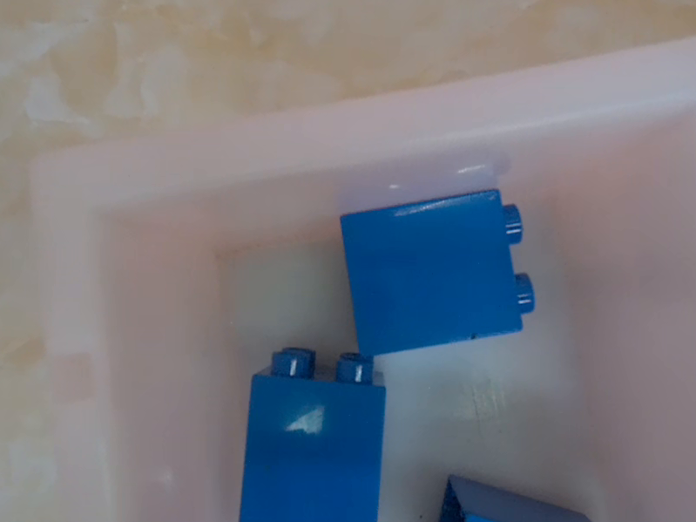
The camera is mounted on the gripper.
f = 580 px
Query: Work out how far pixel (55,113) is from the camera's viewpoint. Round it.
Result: I'd say 18 cm.
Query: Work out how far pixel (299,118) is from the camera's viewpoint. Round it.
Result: I'd say 9 cm.
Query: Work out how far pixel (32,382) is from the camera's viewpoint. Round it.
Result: I'd say 17 cm.
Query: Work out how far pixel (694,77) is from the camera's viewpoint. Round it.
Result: I'd say 9 cm.
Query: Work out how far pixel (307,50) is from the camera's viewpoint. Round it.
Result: I'd say 17 cm.
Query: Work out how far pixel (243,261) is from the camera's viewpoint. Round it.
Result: I'd say 17 cm.
